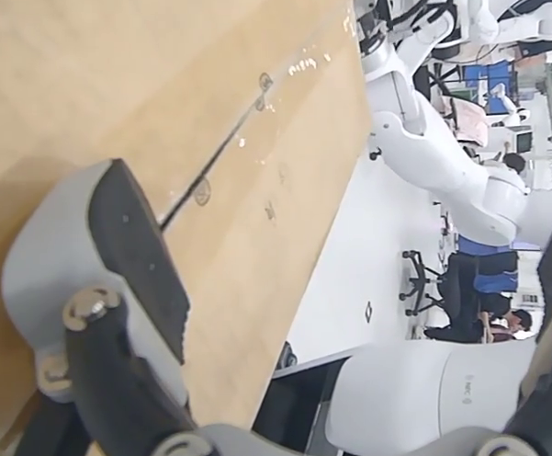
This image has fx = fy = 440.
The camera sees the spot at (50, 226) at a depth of 94 mm.
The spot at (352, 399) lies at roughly 654 mm from the camera.
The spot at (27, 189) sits 113 mm from the camera.
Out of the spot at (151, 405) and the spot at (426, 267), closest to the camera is the spot at (151, 405).
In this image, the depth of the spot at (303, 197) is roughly 252 mm.
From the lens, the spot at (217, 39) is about 172 mm away.
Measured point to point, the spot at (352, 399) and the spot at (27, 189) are 623 mm apart.
